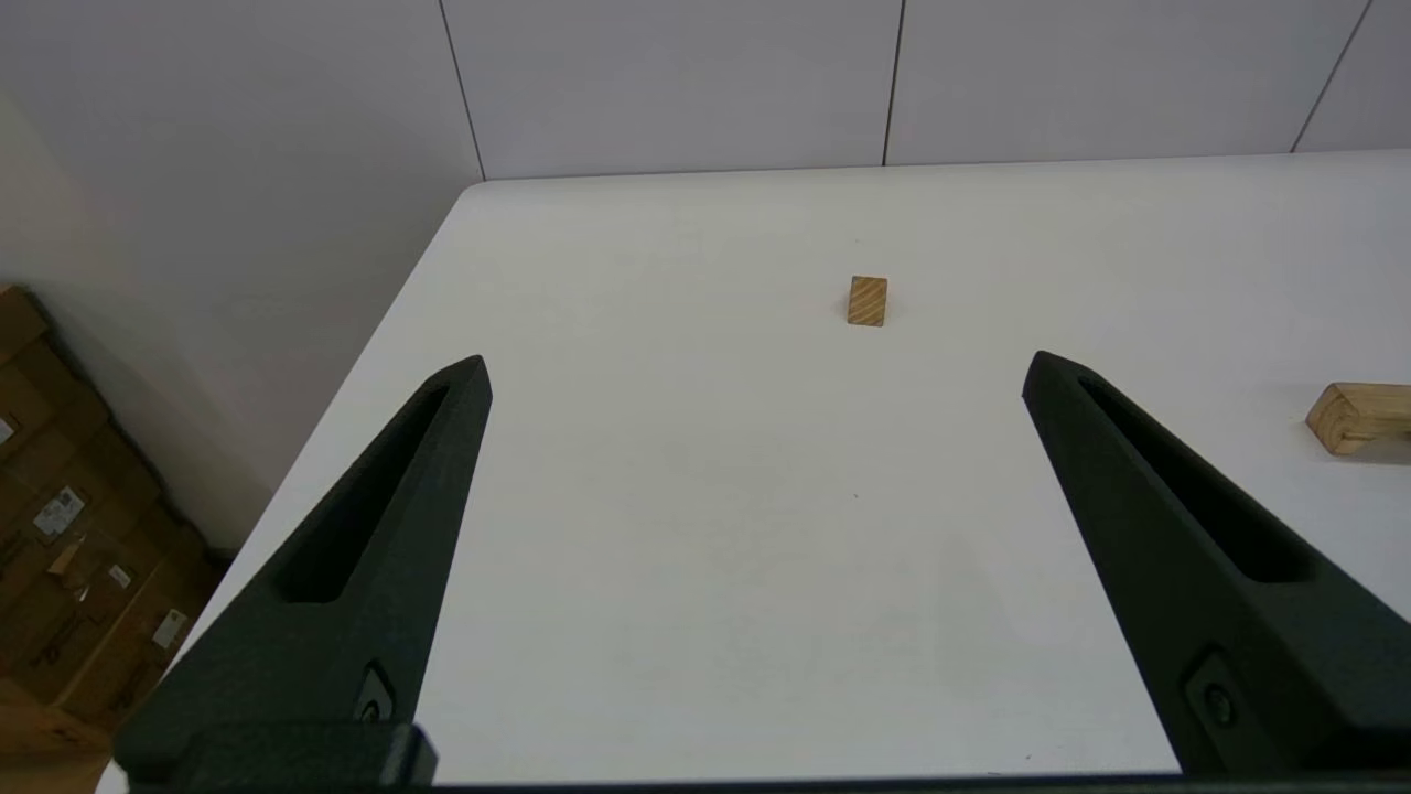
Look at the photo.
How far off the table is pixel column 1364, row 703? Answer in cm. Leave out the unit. 22.6
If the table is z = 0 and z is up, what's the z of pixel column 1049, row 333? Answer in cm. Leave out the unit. 0.0
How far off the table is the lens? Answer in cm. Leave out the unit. 28.9
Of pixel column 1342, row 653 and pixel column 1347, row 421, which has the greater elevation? pixel column 1342, row 653
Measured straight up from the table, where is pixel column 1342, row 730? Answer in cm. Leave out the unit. 22.5
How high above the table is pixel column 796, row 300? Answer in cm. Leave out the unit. 0.0
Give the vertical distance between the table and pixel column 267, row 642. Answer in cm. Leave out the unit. 23.0
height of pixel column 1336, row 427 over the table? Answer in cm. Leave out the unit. 1.6
